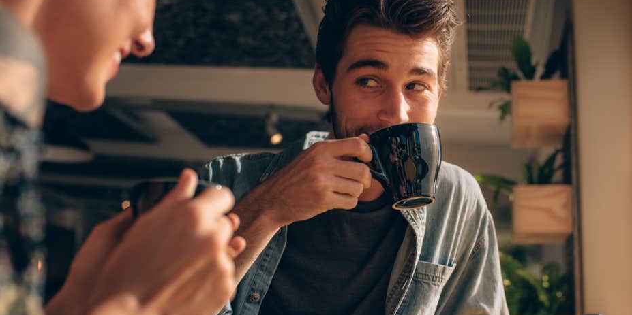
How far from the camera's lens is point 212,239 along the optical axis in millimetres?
605

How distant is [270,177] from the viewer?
3.99 ft

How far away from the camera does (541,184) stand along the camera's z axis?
11.1 ft

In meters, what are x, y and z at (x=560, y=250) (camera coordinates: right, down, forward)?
(2.58, 0.98, 7.42)

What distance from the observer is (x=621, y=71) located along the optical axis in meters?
3.13

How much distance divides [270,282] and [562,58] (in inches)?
111

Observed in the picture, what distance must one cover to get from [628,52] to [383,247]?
2.22 metres

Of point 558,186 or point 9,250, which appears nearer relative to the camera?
point 9,250

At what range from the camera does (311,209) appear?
1155 millimetres

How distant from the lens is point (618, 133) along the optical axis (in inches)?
120

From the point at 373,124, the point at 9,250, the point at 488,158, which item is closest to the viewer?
the point at 9,250

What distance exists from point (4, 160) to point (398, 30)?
1023 mm

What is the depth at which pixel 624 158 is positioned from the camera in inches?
119

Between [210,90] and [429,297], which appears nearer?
[429,297]

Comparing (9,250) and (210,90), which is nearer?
(9,250)

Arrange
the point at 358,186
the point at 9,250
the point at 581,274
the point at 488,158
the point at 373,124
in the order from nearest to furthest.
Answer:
the point at 9,250 < the point at 358,186 < the point at 373,124 < the point at 581,274 < the point at 488,158

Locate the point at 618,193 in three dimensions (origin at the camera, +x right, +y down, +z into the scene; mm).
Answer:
(1292, 155, 3003)

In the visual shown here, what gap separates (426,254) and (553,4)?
11.7ft

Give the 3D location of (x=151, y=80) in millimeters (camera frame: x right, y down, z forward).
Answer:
(-1601, -748, 7001)

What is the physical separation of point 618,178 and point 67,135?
15.2 feet

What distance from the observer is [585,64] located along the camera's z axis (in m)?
3.18

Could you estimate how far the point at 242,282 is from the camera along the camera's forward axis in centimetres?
137

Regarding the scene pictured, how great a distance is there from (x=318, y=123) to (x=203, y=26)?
8.04 feet
